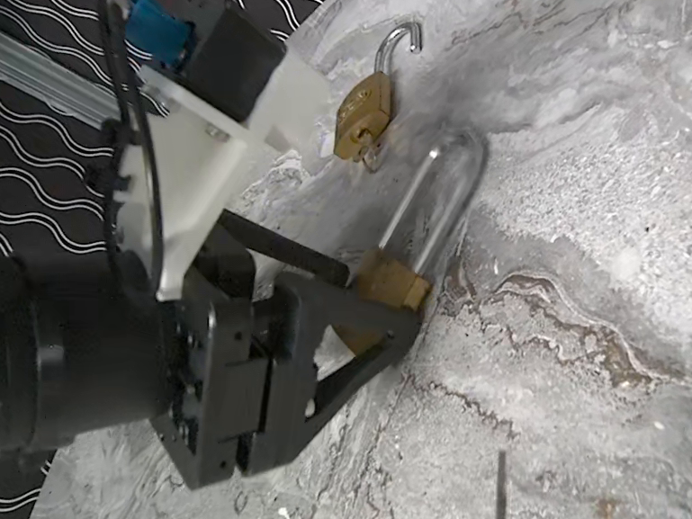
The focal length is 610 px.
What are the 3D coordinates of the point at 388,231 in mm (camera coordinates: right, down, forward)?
(26, -15, 342)

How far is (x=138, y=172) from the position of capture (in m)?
0.22

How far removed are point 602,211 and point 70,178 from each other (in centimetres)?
83.4

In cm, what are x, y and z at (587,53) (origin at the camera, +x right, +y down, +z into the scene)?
(10.7, -8.7, 25.2)

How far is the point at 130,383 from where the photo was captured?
22.1 cm

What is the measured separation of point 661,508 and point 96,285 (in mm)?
186

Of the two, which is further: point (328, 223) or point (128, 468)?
point (128, 468)

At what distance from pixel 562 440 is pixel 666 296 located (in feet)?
0.18

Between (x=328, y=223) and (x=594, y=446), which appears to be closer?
(x=594, y=446)

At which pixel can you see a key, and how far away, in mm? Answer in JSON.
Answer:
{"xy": [499, 502], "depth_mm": 197}

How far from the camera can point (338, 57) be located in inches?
20.90

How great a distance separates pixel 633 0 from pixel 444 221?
0.13m

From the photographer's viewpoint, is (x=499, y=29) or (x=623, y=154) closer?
(x=623, y=154)

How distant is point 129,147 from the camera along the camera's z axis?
21.7 cm

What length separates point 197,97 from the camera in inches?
8.23

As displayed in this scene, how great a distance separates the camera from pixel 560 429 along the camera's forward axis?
0.627ft

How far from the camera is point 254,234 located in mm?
289

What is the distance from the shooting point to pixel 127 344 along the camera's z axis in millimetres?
219
